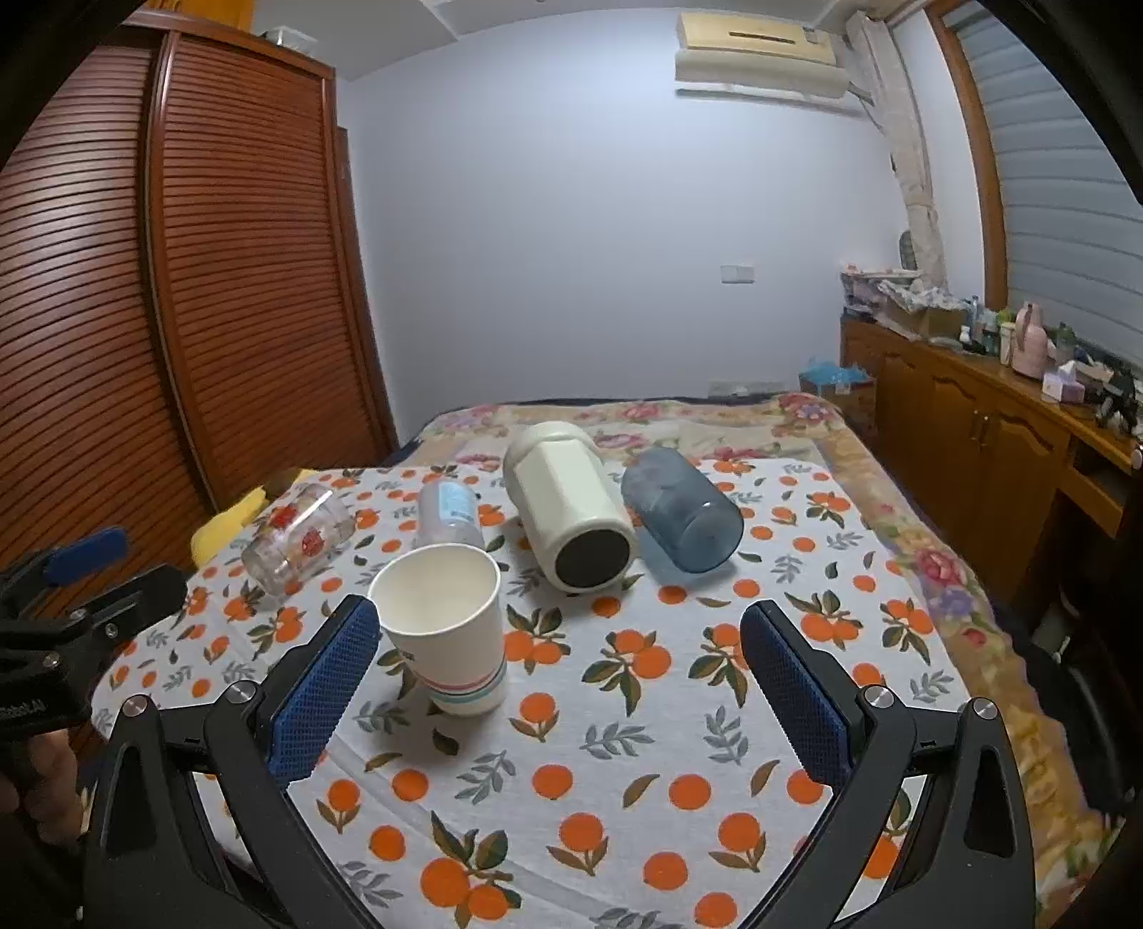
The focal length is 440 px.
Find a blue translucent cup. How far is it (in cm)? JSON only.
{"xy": [679, 510], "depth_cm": 31.0}
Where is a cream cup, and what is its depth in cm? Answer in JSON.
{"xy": [568, 507], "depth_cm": 29.6}
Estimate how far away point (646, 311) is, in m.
2.065
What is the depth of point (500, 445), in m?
1.263
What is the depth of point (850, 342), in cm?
182.1
